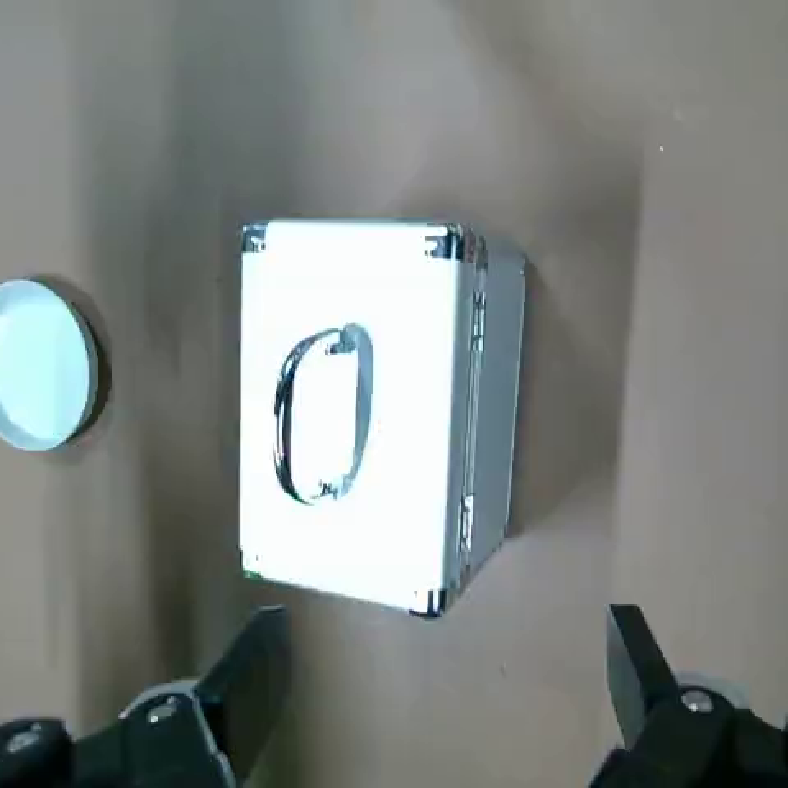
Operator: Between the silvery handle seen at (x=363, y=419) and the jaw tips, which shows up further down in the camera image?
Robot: the jaw tips
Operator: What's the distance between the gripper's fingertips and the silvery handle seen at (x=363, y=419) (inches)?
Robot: 10.1 inches
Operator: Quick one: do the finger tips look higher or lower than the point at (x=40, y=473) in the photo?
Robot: lower
